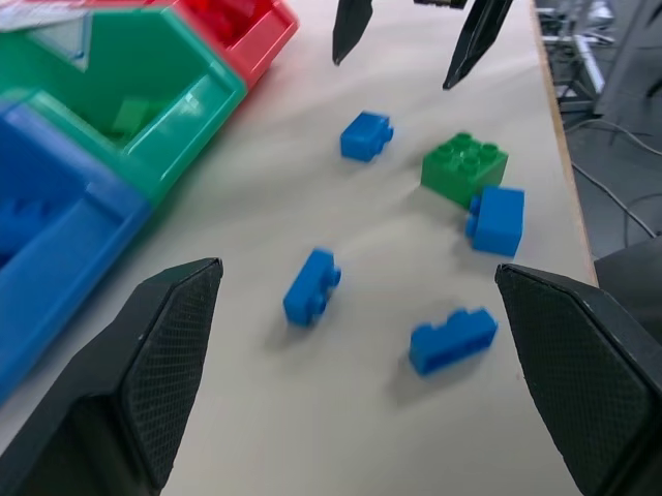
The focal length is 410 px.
If I tell someone standing where the camera is to look left of the green block located at [465, 164] to find the blue block located at [306, 299], is that correct advice?
Answer:
yes
If this image were a map with north pointing down, which of the green block located at [465, 164] or the blue block located at [306, 299] would lie further north?
Answer:
the blue block
If you stuck a marker halfway between the green block located at [465, 164] and the blue block located at [306, 299], which side of the marker would the green block located at [465, 164] be on, left or right?
Answer:
right
